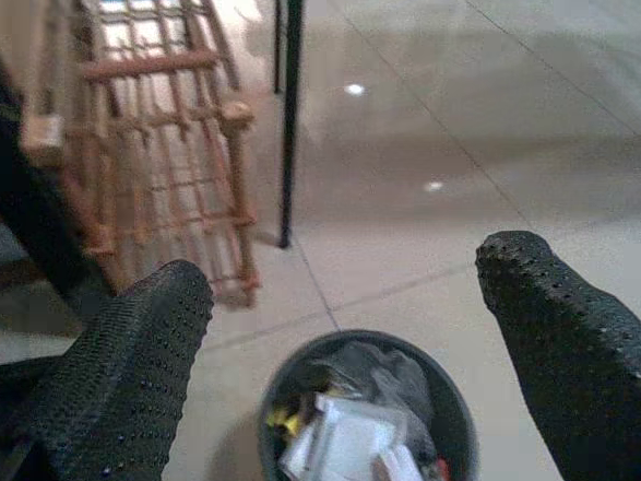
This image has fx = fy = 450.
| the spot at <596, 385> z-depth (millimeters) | 64 |
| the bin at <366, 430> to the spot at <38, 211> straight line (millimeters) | 488 |
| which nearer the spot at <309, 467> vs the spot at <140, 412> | spot at <140, 412> |
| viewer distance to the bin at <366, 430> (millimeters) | 550 |
